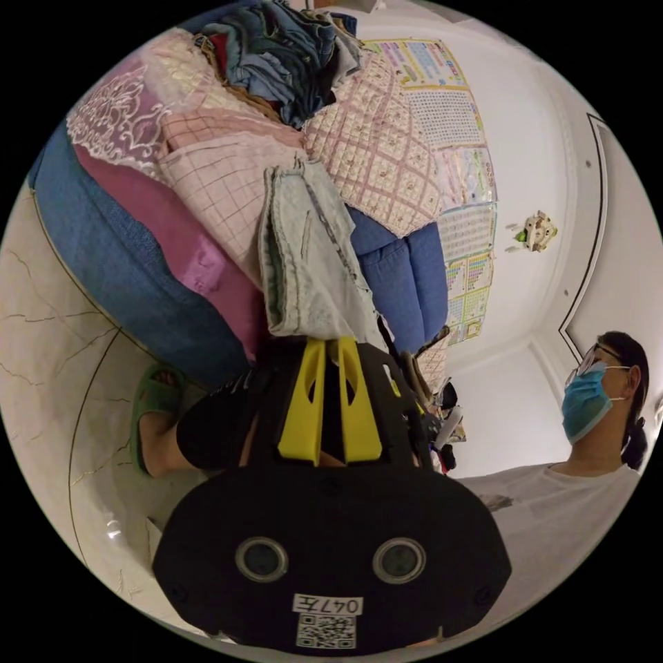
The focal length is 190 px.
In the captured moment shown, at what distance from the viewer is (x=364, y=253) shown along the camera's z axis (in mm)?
1404

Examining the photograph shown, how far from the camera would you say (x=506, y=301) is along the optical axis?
2.683m

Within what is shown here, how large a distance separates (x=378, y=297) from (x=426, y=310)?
0.730 metres

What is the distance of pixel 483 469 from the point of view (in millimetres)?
2506

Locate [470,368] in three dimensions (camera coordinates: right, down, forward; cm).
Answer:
(312.9, 69.6, 381.9)

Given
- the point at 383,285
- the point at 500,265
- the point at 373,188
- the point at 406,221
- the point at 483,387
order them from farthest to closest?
the point at 483,387
the point at 500,265
the point at 383,285
the point at 406,221
the point at 373,188

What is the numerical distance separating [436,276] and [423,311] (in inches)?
15.97

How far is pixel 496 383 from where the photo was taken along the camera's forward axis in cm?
336.3

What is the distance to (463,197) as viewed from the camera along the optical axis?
152.0cm

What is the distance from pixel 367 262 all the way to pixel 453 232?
1.413m

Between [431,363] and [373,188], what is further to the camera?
[431,363]

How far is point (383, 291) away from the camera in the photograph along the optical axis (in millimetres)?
1553

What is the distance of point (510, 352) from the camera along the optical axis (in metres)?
3.568

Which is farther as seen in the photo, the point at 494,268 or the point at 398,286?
the point at 494,268

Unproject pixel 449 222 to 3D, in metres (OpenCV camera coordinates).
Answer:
(1.318, -1.333, 1.766)

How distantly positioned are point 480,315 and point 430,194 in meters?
2.719

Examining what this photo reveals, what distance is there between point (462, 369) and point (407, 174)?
4178 mm

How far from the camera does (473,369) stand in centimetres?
381.9

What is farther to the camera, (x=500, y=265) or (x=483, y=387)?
(x=483, y=387)

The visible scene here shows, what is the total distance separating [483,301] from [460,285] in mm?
725

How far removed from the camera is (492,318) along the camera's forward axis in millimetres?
2979

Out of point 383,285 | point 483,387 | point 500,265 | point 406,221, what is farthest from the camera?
point 483,387

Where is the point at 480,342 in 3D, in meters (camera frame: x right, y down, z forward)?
(3.125, 0.085, 3.499)
